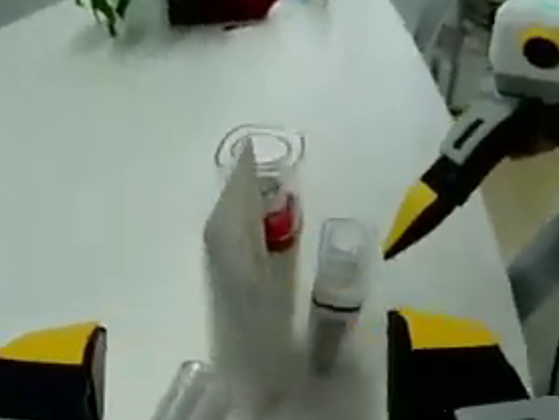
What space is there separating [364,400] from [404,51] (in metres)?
0.717

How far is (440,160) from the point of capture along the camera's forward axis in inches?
9.83

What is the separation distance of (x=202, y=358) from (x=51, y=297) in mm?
141

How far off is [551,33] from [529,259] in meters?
0.222

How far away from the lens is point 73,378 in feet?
0.258

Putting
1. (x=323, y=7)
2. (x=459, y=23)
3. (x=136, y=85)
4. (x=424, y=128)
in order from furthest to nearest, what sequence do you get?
1. (x=459, y=23)
2. (x=323, y=7)
3. (x=136, y=85)
4. (x=424, y=128)

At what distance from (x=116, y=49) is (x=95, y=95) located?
0.805ft

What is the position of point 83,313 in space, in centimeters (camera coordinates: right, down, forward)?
(-15.2, 8.9, 31.2)

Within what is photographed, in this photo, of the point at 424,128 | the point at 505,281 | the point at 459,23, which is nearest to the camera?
the point at 505,281

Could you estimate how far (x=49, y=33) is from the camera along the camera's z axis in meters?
0.956

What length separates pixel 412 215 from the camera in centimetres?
24.4

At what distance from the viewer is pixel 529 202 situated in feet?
5.650

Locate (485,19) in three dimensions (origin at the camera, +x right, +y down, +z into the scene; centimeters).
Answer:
(115.4, -96.2, 197.1)

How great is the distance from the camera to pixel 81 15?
1.103 m

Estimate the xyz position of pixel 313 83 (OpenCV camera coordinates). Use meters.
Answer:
(0.057, -0.198, 0.659)

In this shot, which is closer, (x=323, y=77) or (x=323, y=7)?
(x=323, y=77)

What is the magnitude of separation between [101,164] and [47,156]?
0.085 m

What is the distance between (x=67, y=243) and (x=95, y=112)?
28.7cm

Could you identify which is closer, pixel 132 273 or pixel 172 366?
pixel 172 366

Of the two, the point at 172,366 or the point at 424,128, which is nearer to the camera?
the point at 172,366

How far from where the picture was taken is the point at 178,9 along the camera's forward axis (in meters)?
0.955

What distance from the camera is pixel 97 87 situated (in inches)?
25.86

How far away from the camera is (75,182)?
446mm
